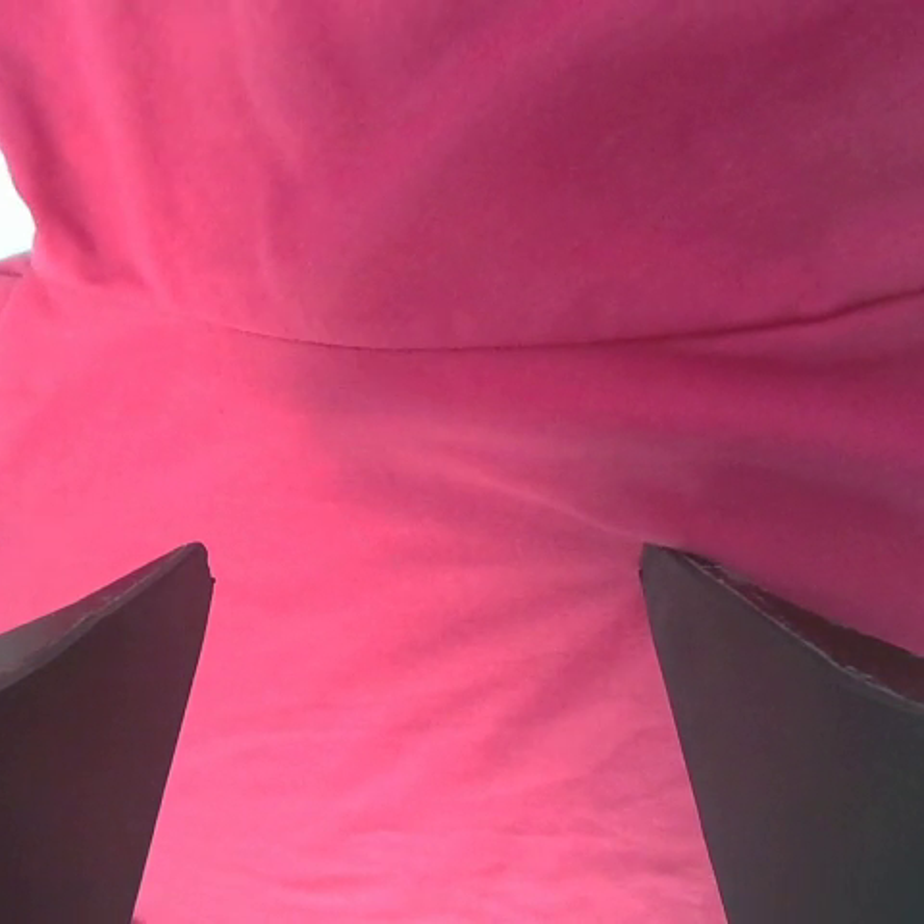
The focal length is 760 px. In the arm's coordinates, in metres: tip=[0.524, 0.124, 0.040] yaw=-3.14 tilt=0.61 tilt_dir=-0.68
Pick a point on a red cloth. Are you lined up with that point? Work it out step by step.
Red cloth: at (420, 307)
Going straight down, the gripper lands at: (479, 491)
Offset right in the picture ~ -0.012 m
Offset up in the picture ~ 0.042 m
Picture right, in the arm's axes = (cos(yaw), sin(yaw)) = (cos(-3.14), sin(-3.14)) = (-1.000, -0.002)
Picture up, in the arm's axes = (-sin(yaw), cos(yaw)) = (0.002, -1.000)
Move = offset right * picture right + offset up * picture up = -0.012 * (-1.000, -0.002) + 0.042 * (0.002, -1.000) = (0.012, -0.042) m
Goal = tip + move = (0.524, 0.124) + (0.012, -0.042) = (0.536, 0.082) m
Length of the move = sqrt(0.012**2 + (-0.042)**2) = 0.044 m
Lined up (within 0.02 m)? 0.044 >= 0.02, so no
